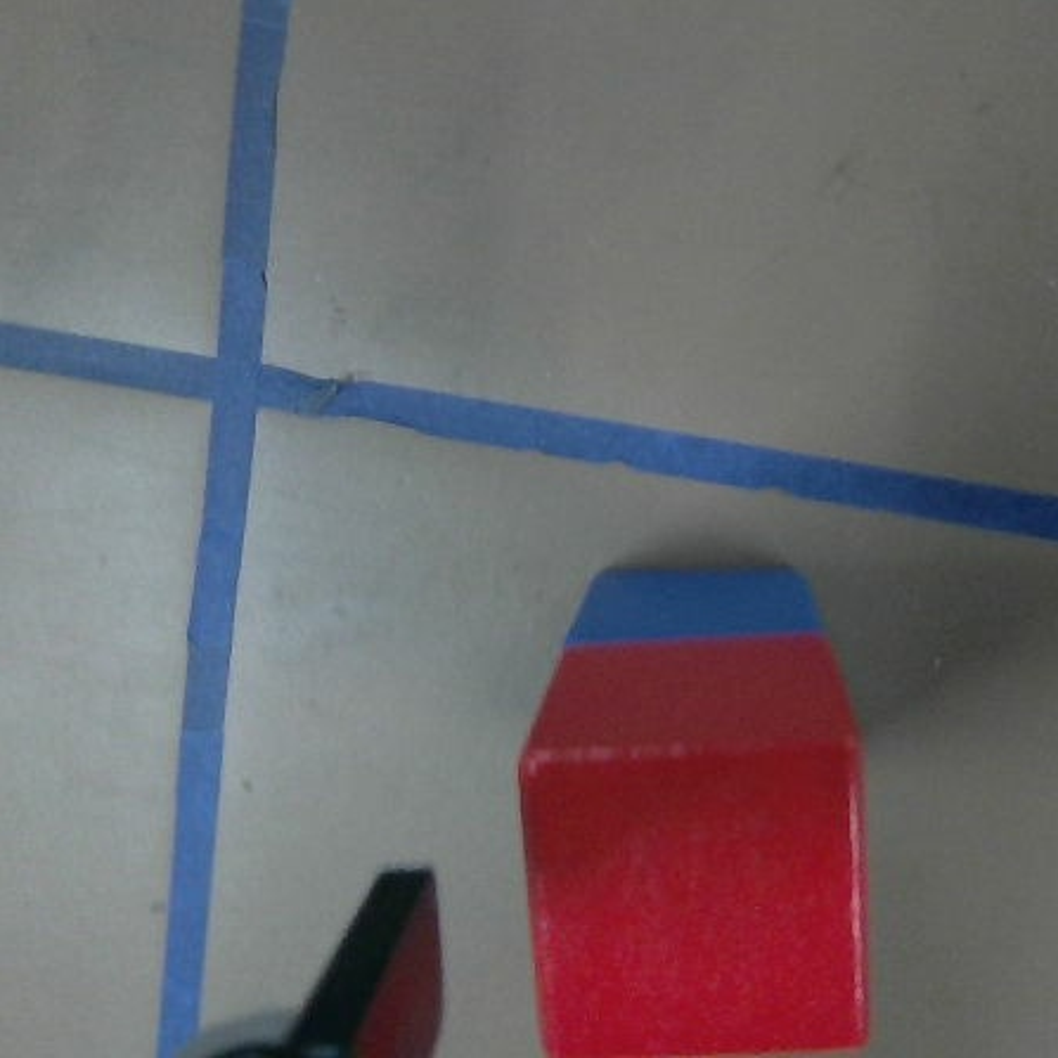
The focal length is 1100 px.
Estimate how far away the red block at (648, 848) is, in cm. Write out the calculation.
Real span ≈ 4.7 cm
Edge pixels: (529, 854), (860, 839)
Span in the image = √((860 - 529)² + (854 - 839)²) = 331 px
Depth = focal length × real span / span in the image = 1100 × 4.7 / 331 = 15.6 cm
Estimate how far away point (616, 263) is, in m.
0.238
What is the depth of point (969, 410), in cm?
24.1
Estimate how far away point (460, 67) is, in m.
0.231
